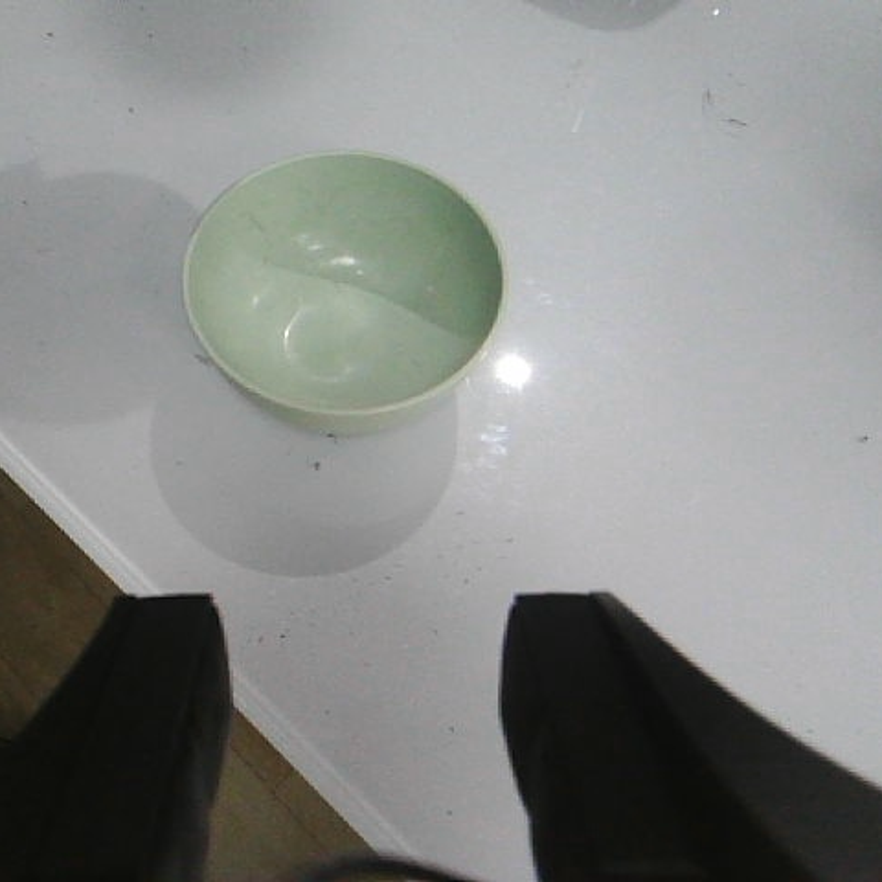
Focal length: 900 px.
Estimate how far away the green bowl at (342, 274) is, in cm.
37.7
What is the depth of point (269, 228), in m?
0.40
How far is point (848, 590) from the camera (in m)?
0.37
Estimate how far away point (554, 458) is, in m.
0.40
